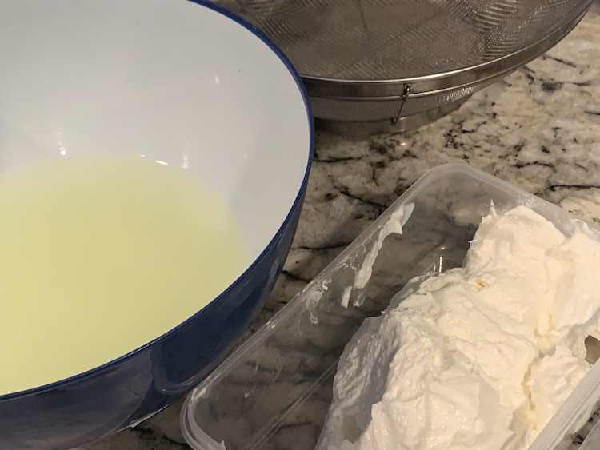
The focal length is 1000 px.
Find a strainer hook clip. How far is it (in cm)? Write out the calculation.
Location: (402, 103)
Endpoints: (394, 124), (409, 83)
Size in pixels = sqrt((409 - 394)^2 + (124 - 83)^2) = 44 px
Actual size ≈ 2.6 cm
Distance = focal length * actual size / size in pixels = 1000 * 2.6 / 44 = 59.1 cm
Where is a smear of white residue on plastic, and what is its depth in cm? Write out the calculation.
Location: (375, 249)
Endpoints: (345, 307), (409, 203)
Size in pixels = sqrt((409 - 345)^2 + (307 - 203)^2) = 122 px
Actual size ≈ 6.9 cm
Distance = focal length * actual size / size in pixels = 1000 * 6.9 / 122 = 56.6 cm
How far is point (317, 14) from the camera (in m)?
0.643
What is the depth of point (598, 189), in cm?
61.7
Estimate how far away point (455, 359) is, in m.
0.491
